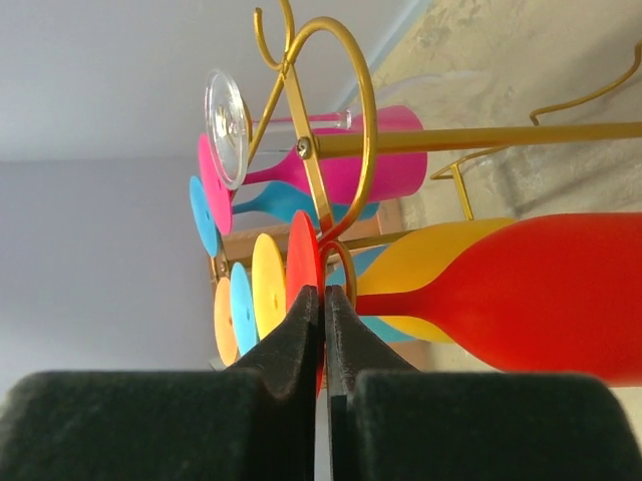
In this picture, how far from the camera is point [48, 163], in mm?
About 894mm.
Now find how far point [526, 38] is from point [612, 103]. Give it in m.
It's about 0.126m.
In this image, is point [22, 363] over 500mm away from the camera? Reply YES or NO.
YES
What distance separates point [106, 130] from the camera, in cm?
Close to 81.9cm.
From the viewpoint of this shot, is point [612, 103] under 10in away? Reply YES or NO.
NO
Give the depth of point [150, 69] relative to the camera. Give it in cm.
About 66.9cm.
